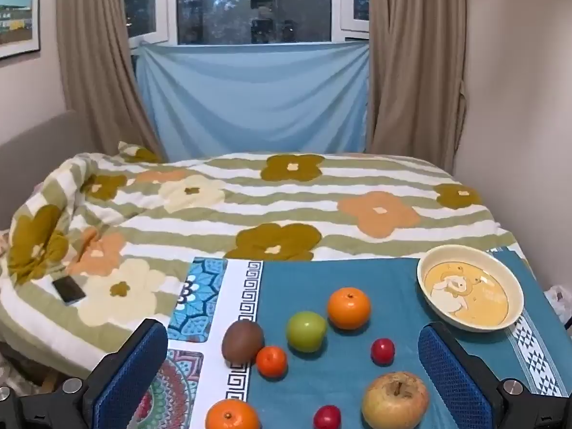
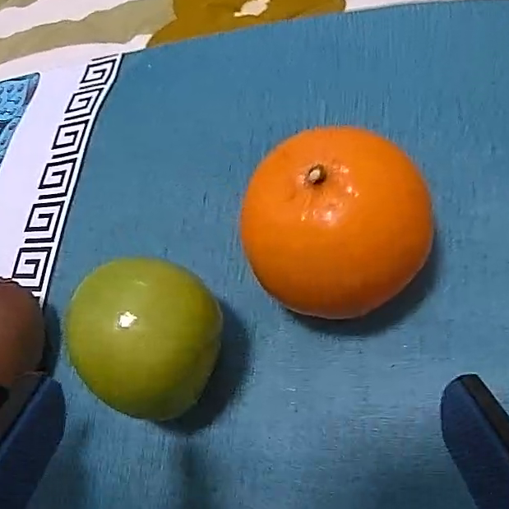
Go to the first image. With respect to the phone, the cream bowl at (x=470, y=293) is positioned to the right in the frame.
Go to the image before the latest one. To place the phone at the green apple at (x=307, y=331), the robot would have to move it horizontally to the right in the image.
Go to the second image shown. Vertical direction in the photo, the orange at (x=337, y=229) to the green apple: down.
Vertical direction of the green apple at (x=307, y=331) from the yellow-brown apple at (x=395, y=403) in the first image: up
